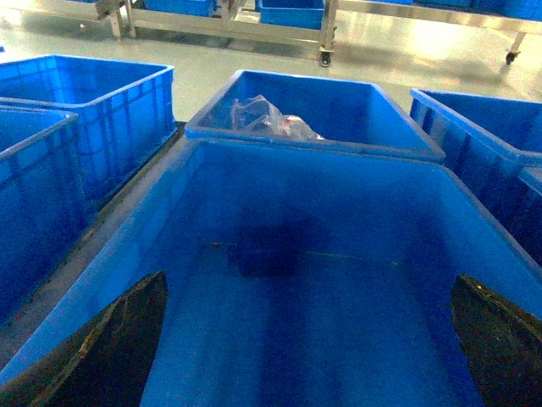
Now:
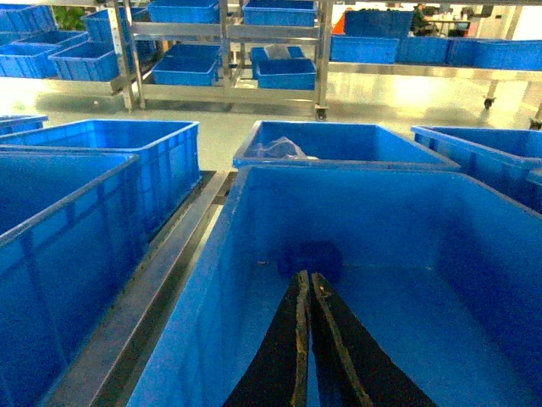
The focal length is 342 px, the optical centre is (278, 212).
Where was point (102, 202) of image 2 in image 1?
[20, 174]
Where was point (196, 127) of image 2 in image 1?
[170, 72]
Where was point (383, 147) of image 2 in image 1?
[374, 114]
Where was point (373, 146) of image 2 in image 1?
[366, 110]
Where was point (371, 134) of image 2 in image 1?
[365, 96]
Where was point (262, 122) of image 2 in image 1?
[244, 72]
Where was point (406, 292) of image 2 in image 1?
[363, 291]
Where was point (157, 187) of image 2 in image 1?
[113, 146]
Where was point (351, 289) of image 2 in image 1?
[305, 283]
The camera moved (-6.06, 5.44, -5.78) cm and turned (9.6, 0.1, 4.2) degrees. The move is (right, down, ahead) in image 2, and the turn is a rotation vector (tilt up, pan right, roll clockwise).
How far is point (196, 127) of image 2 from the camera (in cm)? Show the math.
Match in image 1: (170, 72)
Lens distortion: small
Corrected for the turn = (170, 72) rotated by (-9.6, -0.1, -4.2) degrees = (167, 143)
Shift in x = 167 - 196 = -29 px
Pixels from centre = 167 - 278 = -111 px
Depth = (focal length · move right - pixels from centre · move ahead) / shift = (342 · (-6.06) - (-111) · (-5.78)) / (-29) = (-2072.52 - 641.58) / (-29) = -2714.1 / (-29) = 93.6 cm
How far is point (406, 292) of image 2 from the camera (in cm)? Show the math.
Match in image 1: (363, 291)
Lens distortion: small
Corrected for the turn = (363, 291) rotated by (-9.6, -0.1, -4.2) degrees = (375, 347)
Shift in y = 347 - 292 = 55 px
Pixels from centre = 347 - 212 = 135 px
Depth = (focal length · move down - pixels from centre · move ahead) / shift = (342 · 5.44 - 135 · (-5.78)) / 55 = (1860.48 - (-780.3)) / 55 = 2640.78 / 55 = 48.0 cm
